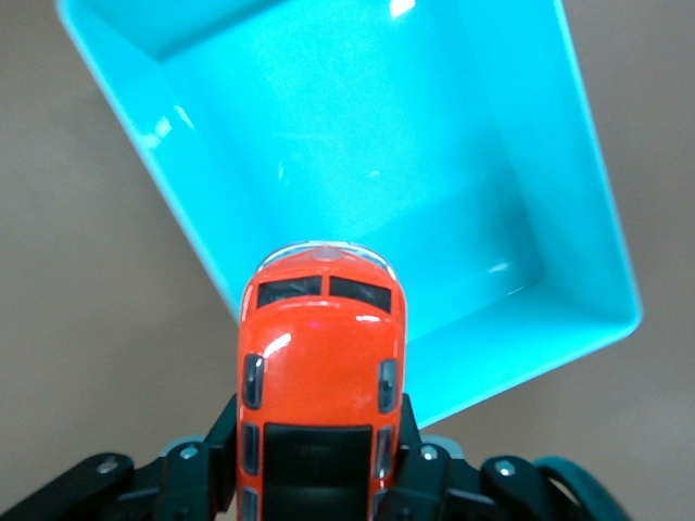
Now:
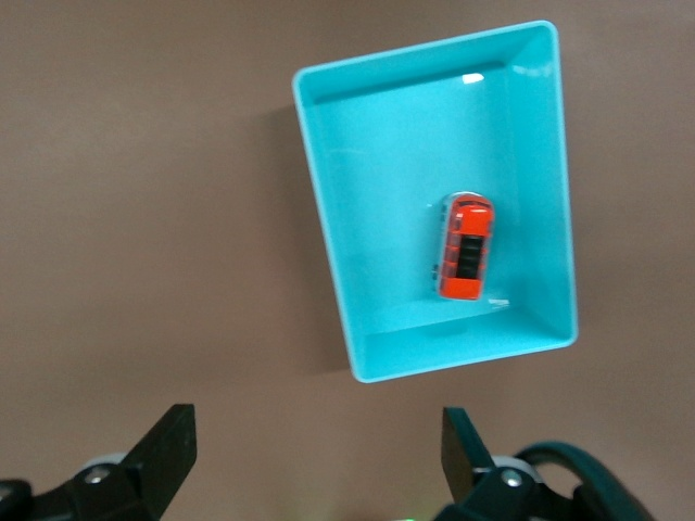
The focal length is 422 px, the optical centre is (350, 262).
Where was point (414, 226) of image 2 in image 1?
[361, 209]
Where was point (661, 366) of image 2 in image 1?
out of view
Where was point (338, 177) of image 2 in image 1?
[229, 165]
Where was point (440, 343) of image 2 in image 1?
[438, 371]
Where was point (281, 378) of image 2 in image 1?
hidden
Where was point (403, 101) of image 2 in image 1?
[294, 24]
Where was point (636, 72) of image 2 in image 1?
out of view
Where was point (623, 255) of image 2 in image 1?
[670, 178]
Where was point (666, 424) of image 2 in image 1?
out of view
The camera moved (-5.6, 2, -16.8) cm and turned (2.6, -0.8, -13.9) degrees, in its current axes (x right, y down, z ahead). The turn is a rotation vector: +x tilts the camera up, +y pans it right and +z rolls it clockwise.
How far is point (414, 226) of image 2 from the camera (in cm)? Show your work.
Match in image 1: (361, 209)
Lens distortion: small
Corrected for the turn = (361, 209) rotated by (-2.6, 0.8, 13.9) degrees = (377, 233)
Disparity in x = 377 − 414 = -37 px
Pixels from centre = 377 − 350 = 27 px
Depth = (focal length × move right − pixels from centre × move ahead) / disparity = (422 × (-5.6) − 27 × (-16.8)) / (-37) = (-2363.2 − (-453.6)) / (-37) = -1909.6 / (-37) = 51.6 cm
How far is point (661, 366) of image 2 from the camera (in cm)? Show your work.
Match in image 1: out of view, so can't triangulate
Depth by eye ≈ 56.2 cm
